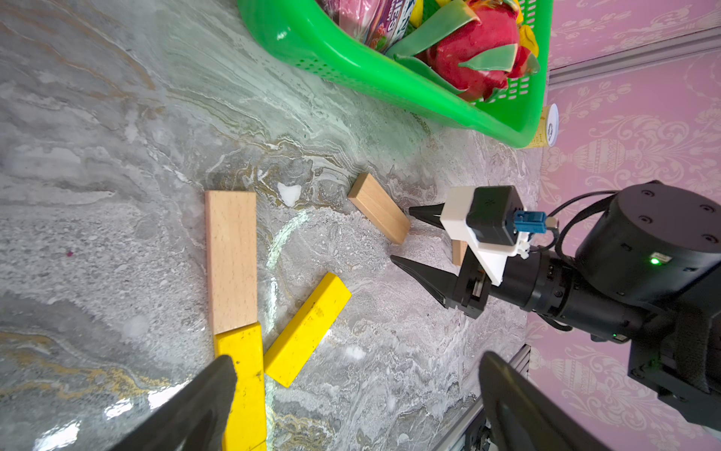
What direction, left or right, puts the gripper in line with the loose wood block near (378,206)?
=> Right
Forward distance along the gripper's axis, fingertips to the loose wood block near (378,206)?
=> 17.7 cm
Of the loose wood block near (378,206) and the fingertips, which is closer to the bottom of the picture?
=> The fingertips
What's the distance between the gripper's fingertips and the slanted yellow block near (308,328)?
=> 13.3 cm
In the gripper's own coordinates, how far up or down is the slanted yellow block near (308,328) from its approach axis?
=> 8.6 cm down
